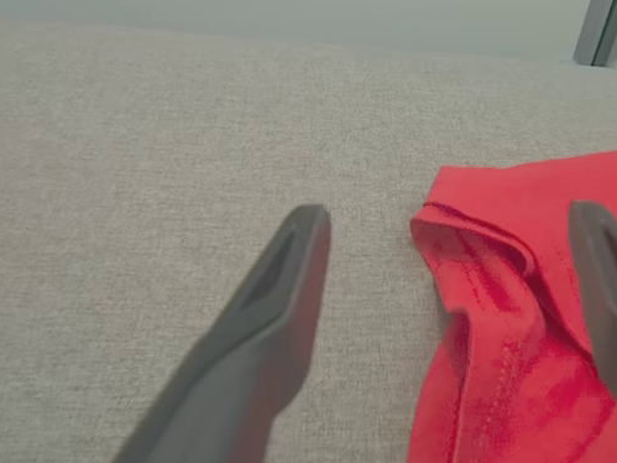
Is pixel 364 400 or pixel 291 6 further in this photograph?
pixel 291 6

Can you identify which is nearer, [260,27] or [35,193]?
[35,193]

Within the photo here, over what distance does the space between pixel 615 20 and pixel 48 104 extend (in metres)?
0.592

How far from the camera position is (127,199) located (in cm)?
26.5

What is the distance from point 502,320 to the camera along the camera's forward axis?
0.642ft

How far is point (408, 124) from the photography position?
0.313 metres

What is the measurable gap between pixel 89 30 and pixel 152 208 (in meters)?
0.189

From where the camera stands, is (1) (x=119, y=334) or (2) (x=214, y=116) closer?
(1) (x=119, y=334)

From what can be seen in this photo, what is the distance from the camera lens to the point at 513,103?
1.109ft

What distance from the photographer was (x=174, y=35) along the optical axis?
39.8 cm

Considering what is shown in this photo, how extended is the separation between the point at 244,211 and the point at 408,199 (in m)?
0.067

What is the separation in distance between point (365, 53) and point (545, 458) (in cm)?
28.5

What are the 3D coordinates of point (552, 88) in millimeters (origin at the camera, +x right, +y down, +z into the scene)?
(152, -89, 361)

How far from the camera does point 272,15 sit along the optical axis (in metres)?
0.630

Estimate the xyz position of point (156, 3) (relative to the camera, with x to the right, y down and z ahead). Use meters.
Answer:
(-0.149, -0.225, 0.624)

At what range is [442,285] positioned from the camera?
0.215 m

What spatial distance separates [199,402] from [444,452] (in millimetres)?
123

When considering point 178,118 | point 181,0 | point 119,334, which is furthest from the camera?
point 181,0

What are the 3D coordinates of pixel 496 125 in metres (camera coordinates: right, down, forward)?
(0.098, -0.055, 0.314)

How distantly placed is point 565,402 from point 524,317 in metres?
0.028

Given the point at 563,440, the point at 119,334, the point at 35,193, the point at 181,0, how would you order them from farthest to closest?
1. the point at 181,0
2. the point at 35,193
3. the point at 119,334
4. the point at 563,440

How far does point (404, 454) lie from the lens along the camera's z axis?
18.5 centimetres

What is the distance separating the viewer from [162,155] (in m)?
0.288
